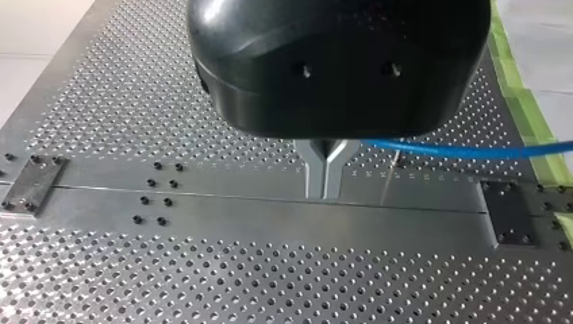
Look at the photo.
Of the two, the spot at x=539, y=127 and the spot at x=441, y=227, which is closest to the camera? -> spot at x=441, y=227
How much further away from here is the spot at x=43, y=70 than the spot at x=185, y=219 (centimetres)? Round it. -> 19
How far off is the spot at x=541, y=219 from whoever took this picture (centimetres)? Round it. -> 53
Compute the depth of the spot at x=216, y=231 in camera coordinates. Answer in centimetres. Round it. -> 51
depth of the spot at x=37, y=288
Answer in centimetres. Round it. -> 46
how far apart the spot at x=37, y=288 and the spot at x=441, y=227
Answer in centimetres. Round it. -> 48
